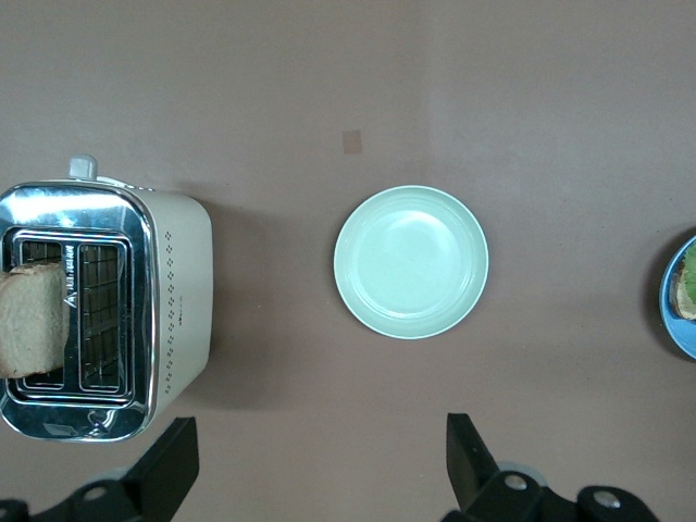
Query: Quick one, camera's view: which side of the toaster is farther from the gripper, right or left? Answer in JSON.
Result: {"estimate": "left"}
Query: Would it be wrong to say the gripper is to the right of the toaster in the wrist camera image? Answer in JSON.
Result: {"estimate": "no"}
